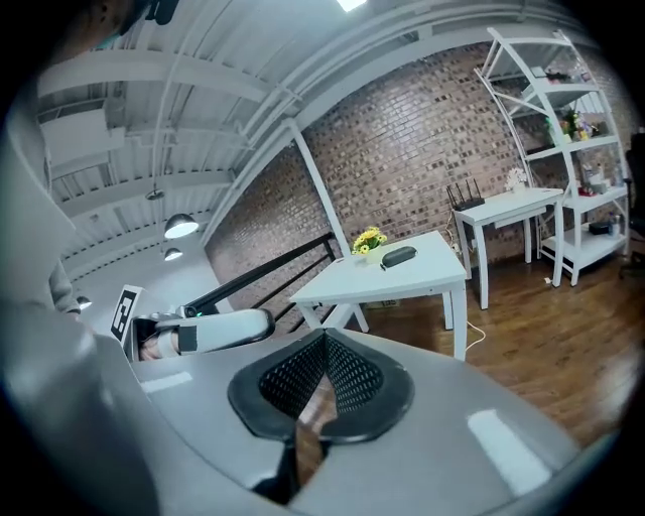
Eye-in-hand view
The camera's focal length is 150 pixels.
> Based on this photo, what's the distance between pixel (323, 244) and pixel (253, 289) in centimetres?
They're about 260 cm apart.
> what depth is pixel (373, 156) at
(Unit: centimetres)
140 cm, roughly.
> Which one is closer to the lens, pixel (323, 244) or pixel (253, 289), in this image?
Pixel (323, 244) is closer.
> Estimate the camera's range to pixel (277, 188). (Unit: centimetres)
I'd say 220 cm.
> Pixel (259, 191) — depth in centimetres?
Close to 243 cm.
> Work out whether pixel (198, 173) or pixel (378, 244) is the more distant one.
Pixel (198, 173) is more distant.
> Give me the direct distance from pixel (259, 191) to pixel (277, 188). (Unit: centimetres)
Roughly 47 cm.
